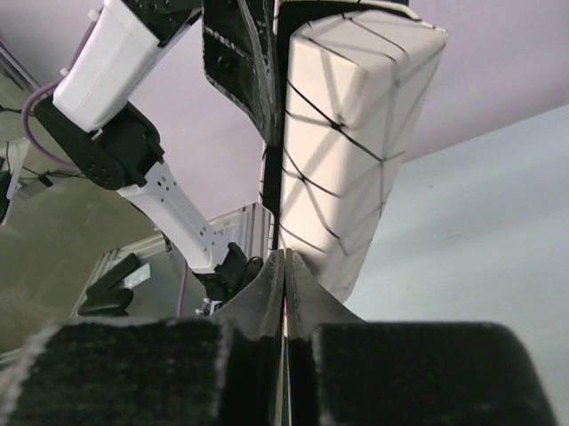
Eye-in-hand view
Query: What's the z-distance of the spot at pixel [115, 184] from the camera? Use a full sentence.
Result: The camera's distance to the spot at pixel [115, 184] comes out to 423 mm.
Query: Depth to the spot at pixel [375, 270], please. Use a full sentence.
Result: The spot at pixel [375, 270] sits 606 mm from the camera.
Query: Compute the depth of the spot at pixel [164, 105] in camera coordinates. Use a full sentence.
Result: The spot at pixel [164, 105] is at a depth of 739 mm.
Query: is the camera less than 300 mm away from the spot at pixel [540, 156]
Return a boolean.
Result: false
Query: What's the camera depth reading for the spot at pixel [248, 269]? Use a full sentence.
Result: The distance between the lens and the spot at pixel [248, 269] is 625 mm.
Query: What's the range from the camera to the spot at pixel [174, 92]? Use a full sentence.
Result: The picture puts the spot at pixel [174, 92] at a depth of 721 mm.
